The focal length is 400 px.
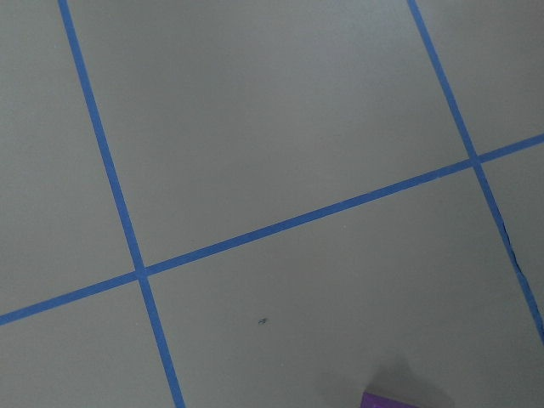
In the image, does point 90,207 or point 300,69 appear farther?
point 300,69

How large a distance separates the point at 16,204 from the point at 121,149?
0.417ft

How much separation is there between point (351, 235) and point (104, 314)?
11.07 inches

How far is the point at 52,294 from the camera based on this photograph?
42.0cm

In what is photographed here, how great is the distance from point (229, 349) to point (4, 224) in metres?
0.278

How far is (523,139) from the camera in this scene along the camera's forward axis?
46.8 cm

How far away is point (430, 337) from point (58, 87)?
50.2cm

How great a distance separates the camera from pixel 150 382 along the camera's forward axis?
415 millimetres

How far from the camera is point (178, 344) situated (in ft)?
1.381

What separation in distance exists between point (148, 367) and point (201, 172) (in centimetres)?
21.7

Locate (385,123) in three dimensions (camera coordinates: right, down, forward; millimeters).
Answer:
(132, -97, 462)

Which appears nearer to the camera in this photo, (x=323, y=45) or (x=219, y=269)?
(x=219, y=269)

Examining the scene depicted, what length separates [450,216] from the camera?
452 millimetres

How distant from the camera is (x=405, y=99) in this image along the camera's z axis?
1.531 ft

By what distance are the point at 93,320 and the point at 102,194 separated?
136 mm

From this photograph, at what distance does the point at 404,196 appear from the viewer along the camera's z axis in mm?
452

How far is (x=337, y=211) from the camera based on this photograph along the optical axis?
447mm

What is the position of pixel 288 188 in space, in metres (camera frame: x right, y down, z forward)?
(0.018, -0.020, 0.447)

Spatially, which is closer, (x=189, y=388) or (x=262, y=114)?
(x=189, y=388)

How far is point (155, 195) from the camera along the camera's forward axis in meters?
0.438

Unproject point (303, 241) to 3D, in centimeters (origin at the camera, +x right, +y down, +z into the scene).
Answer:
(3.5, 4.0, 44.1)
